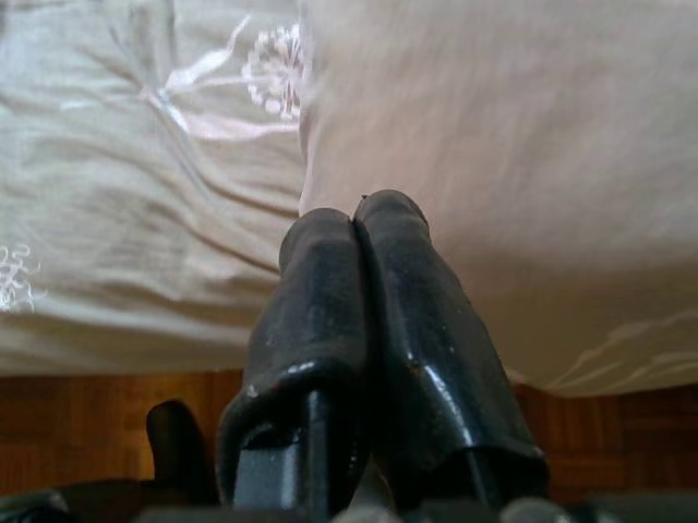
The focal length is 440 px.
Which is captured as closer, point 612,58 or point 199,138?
point 612,58

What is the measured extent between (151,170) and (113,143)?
0.116 feet

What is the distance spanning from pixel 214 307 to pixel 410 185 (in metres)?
0.176

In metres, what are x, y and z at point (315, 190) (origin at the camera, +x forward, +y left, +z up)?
(0.187, 0.013, 0.029)

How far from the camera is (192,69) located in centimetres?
29.6

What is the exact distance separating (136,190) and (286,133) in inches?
4.23

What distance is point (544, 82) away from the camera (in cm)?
13.8

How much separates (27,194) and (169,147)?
0.107 meters

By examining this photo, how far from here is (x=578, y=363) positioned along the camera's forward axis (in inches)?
7.85

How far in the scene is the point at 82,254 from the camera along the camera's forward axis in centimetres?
29.2

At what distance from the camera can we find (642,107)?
0.137 meters

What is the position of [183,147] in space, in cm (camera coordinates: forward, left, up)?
(29.0, 10.7, 7.2)

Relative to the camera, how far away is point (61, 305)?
294 millimetres

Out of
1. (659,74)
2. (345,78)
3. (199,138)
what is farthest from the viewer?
(199,138)

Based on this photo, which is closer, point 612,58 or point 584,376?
point 612,58

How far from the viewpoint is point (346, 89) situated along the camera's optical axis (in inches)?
6.85

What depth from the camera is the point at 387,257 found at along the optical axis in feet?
0.226

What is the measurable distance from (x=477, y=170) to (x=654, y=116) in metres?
0.056

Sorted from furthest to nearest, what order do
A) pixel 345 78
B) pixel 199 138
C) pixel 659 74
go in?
1. pixel 199 138
2. pixel 345 78
3. pixel 659 74

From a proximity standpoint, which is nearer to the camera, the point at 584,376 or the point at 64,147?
the point at 584,376

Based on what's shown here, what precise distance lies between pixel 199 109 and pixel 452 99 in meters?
0.201

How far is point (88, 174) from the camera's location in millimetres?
298

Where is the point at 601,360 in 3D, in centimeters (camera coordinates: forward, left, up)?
(19.8, -11.6, -4.7)
